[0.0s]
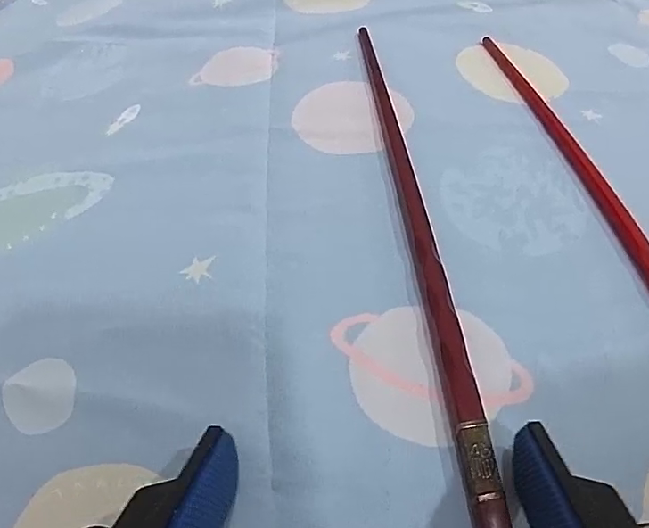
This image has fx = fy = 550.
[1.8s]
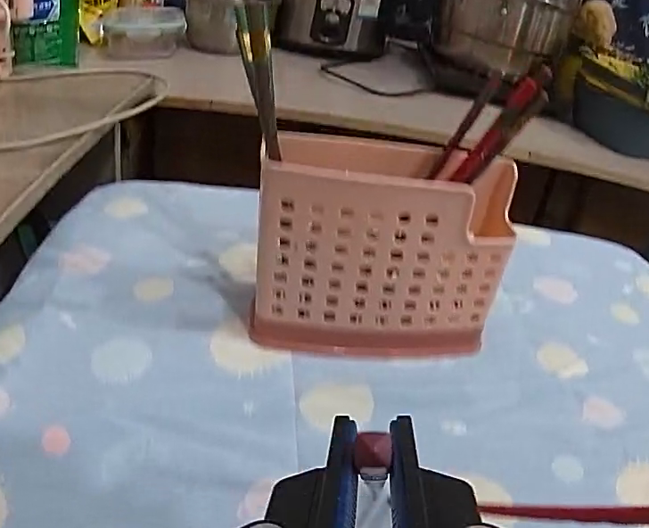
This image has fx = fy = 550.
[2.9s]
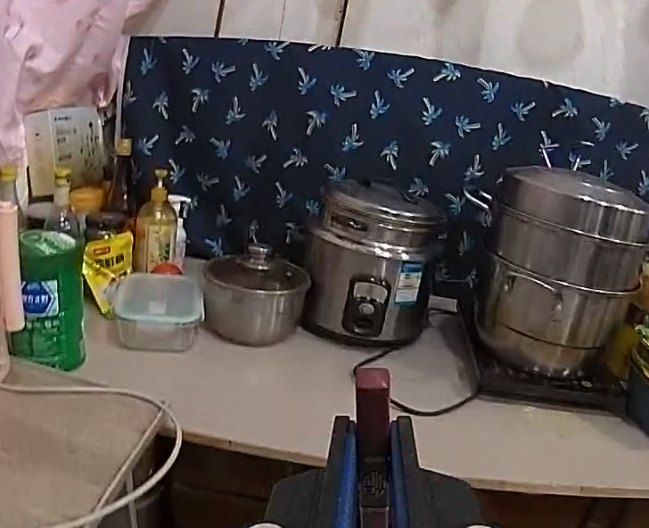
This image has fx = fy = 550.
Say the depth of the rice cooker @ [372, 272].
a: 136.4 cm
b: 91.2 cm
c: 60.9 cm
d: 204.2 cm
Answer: b
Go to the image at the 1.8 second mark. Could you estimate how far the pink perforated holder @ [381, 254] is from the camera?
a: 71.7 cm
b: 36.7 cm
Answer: b
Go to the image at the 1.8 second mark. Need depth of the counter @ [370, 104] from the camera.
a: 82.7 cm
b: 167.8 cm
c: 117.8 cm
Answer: a
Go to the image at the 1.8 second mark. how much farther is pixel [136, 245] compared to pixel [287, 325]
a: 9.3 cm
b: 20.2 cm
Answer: a
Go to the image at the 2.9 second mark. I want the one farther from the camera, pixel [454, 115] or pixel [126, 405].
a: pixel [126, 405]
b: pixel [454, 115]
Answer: b
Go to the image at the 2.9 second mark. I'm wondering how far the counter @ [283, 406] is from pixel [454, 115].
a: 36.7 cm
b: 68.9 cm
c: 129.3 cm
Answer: b
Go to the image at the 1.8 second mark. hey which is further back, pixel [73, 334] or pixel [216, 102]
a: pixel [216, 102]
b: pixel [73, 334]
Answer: a
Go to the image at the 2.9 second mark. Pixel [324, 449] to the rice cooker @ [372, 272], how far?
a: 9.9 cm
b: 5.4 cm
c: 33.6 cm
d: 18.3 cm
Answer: c
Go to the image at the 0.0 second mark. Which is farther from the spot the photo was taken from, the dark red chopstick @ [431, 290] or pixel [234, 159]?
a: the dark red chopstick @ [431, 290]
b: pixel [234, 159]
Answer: b
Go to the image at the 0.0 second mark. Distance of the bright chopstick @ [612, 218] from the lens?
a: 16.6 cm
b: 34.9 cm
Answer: a
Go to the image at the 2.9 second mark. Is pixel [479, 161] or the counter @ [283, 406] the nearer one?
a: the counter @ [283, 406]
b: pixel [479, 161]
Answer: a
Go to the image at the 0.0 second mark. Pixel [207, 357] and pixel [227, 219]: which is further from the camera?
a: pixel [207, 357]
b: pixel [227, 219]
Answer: b
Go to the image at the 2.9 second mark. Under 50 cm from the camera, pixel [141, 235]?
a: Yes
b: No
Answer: b
